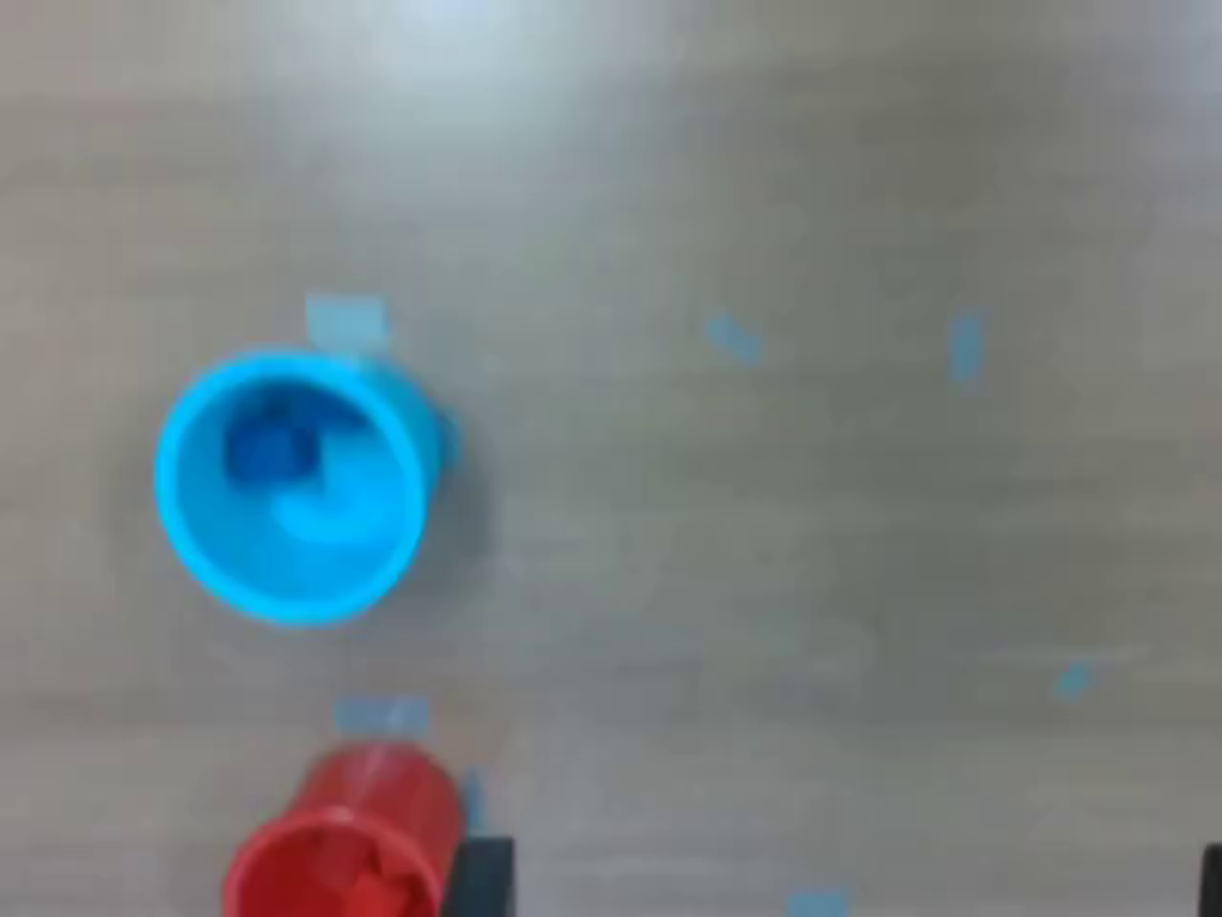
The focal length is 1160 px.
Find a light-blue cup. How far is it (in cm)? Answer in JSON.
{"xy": [302, 545], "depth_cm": 49.5}
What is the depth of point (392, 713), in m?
0.53
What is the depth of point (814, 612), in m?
0.51
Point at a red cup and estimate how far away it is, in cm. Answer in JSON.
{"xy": [340, 864], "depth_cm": 54.4}
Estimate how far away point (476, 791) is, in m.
0.54
